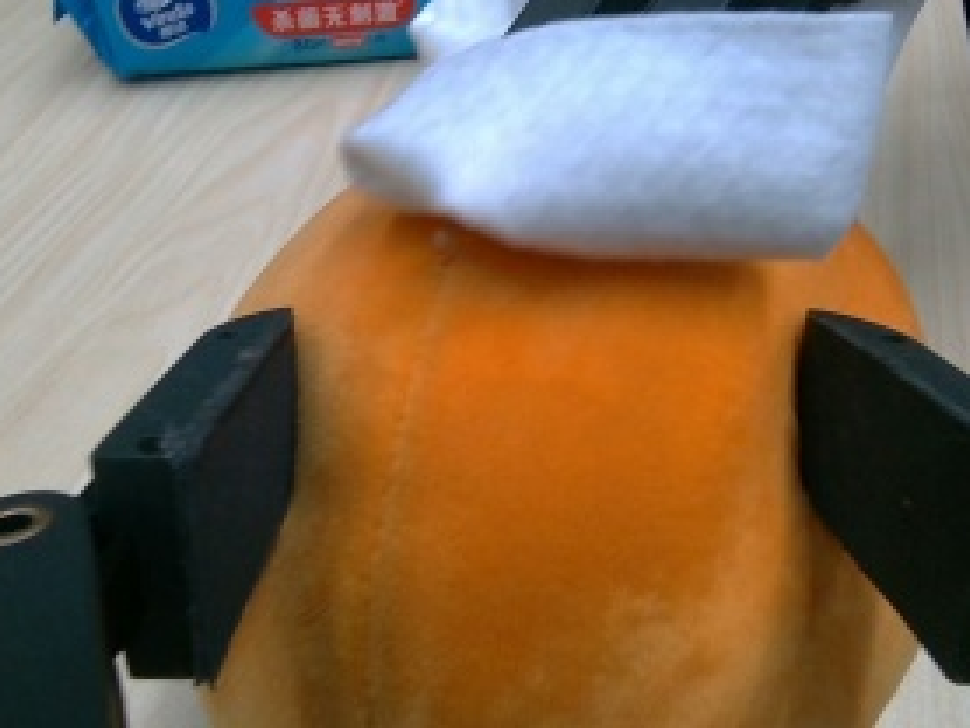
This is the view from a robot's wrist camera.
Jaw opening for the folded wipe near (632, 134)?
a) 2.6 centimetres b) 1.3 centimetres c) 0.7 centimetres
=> a
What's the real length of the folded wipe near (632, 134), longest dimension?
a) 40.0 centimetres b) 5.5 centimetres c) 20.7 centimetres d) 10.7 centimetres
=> b
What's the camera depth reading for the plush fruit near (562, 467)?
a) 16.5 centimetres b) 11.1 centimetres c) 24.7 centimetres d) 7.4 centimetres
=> d
